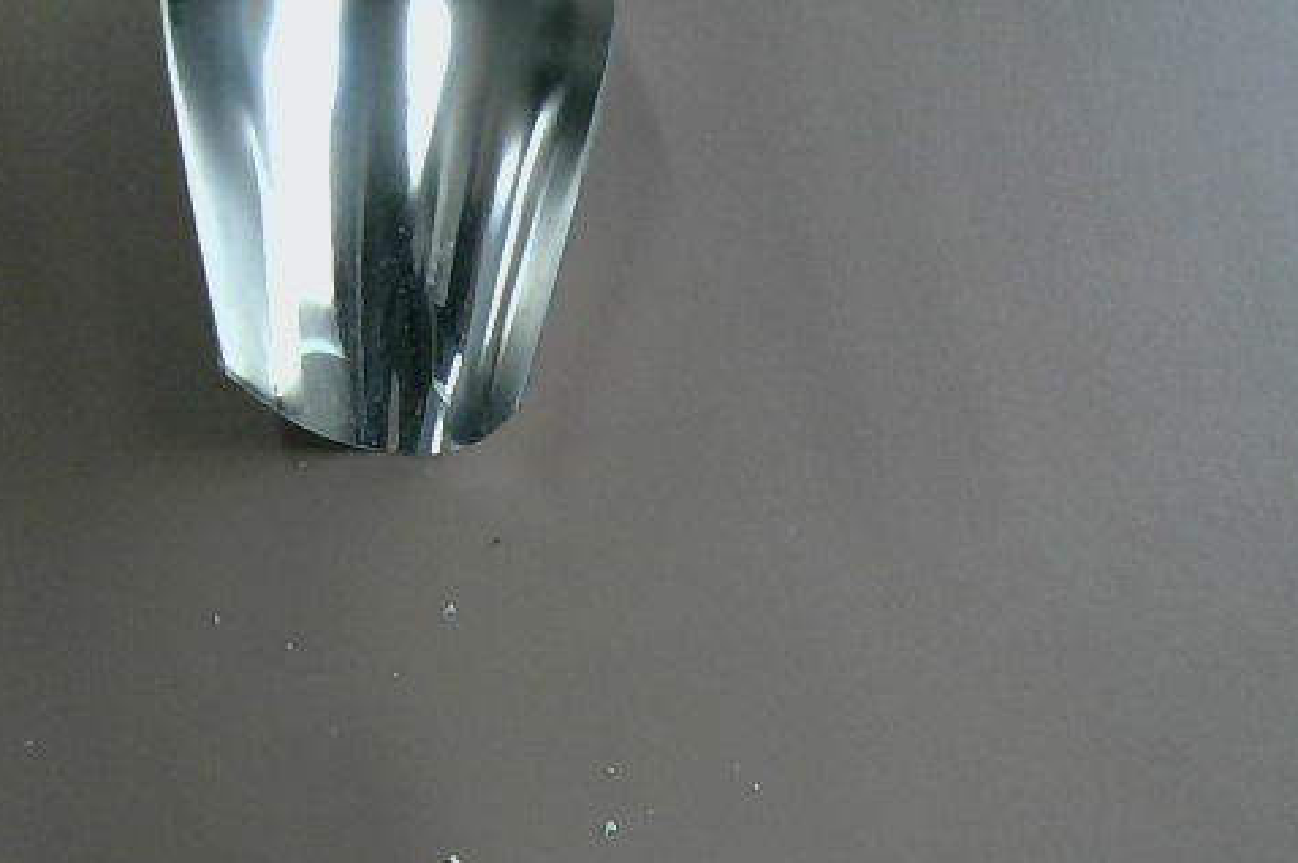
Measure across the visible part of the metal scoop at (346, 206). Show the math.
Real size ≈ 8.3 cm
Edges: (191, 206), (574, 206)
Apparent size = 574 - 191 = 383 px
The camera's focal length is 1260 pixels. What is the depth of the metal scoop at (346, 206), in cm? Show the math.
Depth = focal length * real size / apparent size = 1260 * 8.3 / 383 = 27.3 cm
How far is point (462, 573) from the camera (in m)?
0.31
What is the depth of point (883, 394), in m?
0.32
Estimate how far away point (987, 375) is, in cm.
31.9
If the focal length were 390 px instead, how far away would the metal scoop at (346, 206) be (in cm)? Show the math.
Depth = focal length * real size / apparent size = 390 * 8.3 / 383 = 8.5 cm
